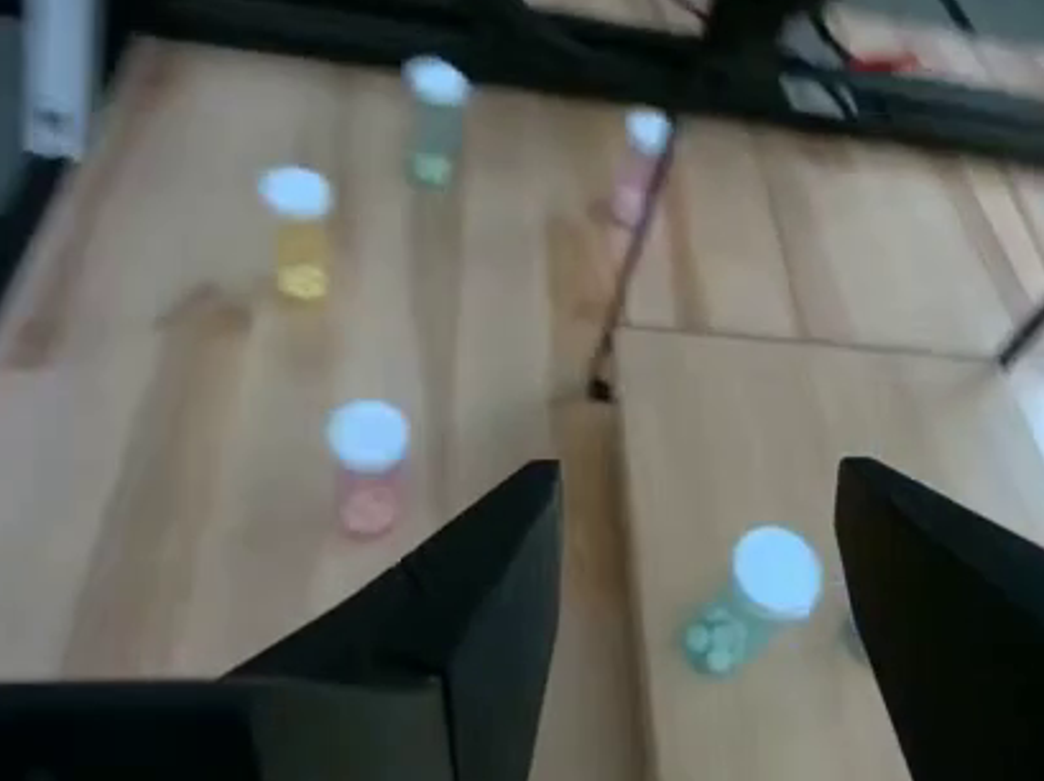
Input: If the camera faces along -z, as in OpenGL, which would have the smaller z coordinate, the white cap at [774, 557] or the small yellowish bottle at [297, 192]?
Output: The small yellowish bottle
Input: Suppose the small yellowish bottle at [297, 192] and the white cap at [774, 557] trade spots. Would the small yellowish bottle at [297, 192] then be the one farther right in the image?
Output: Yes
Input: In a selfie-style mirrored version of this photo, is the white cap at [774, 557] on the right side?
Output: No
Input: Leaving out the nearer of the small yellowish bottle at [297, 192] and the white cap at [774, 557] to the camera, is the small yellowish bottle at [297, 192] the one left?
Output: Yes
